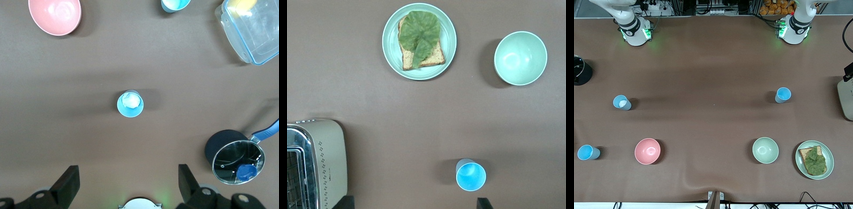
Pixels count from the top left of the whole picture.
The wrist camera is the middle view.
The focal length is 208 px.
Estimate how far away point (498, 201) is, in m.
0.629
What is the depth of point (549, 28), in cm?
56.5
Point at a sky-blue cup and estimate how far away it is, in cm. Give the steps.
Position in the image: (471, 175)
Endpoints: (455, 175), (486, 175)
Size in the image = 486 - 455 = 31 px
Real size: about 8.4 cm
Depth = focal length * real size / size in the image = 208 * 8.4 / 31 = 56.4 cm
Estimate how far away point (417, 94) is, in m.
0.590
